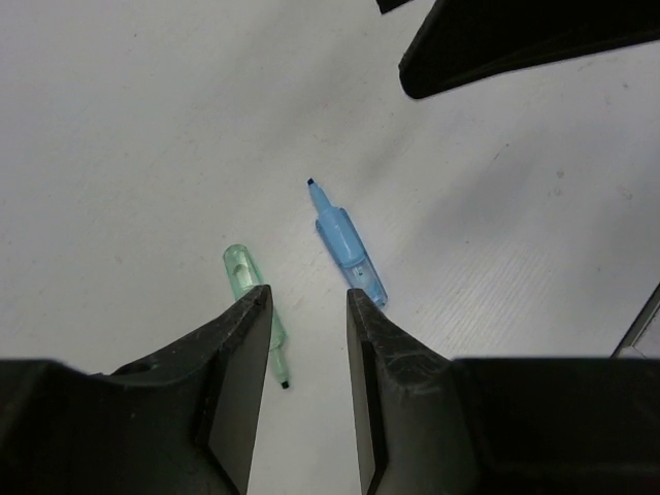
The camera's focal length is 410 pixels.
(1) What distance separates the green pen seen at (x=243, y=273) from the camera? Report lengths in centimetres. Answer in JSON.
Solution: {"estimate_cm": 32.3}
(2) Operator check: the blue pen seen at (x=337, y=232) left or right of TCP? Answer in JSON.
Solution: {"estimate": "right"}
(3) Would the hand remain short of the blue pen seen at (x=337, y=232) following a 20 centimetres forward move along its axis? Answer in JSON.
Solution: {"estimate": false}
(4) Do I correct left or right to get aligned with the green pen seen at (x=243, y=273)? Answer in JSON.
Solution: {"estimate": "left"}
